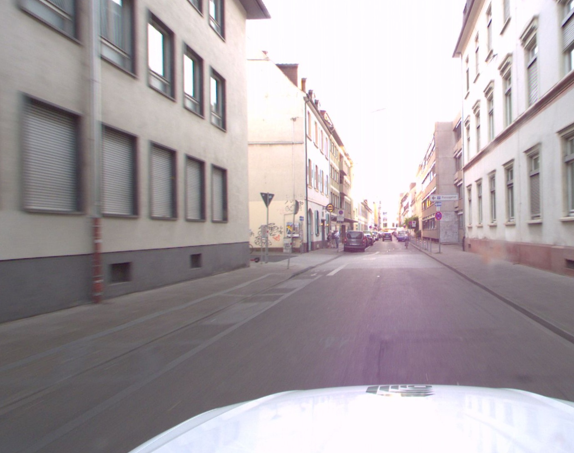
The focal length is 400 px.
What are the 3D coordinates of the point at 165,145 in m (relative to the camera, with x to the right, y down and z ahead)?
(-3.19, -2.24, 12.64)

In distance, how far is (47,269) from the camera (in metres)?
8.81

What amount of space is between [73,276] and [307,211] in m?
22.3

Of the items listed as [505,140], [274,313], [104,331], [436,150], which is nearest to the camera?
[104,331]

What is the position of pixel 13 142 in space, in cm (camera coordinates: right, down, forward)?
(-437, -139, 824)

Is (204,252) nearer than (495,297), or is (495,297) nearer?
(495,297)

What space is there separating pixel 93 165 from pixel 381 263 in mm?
12828

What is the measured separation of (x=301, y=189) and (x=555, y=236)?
2091 cm

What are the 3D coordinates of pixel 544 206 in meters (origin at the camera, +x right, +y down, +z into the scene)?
(8.58, -0.69, 11.90)

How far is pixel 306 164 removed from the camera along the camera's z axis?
3078 cm

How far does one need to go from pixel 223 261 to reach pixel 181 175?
4024 millimetres

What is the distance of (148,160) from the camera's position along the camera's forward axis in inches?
469

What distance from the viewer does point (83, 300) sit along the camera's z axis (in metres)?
9.59

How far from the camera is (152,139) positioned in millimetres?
12122

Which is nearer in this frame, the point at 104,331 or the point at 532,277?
the point at 104,331

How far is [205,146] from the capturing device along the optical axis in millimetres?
15039

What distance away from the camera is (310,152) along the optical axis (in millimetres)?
32551

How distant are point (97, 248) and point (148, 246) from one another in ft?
6.51

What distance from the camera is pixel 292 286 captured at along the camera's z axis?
40.6 feet

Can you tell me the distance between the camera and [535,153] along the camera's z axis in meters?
12.8

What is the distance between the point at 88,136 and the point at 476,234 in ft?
65.7

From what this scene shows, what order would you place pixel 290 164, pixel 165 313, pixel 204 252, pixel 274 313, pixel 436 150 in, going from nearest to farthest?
1. pixel 274 313
2. pixel 165 313
3. pixel 204 252
4. pixel 290 164
5. pixel 436 150

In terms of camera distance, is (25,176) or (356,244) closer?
(25,176)
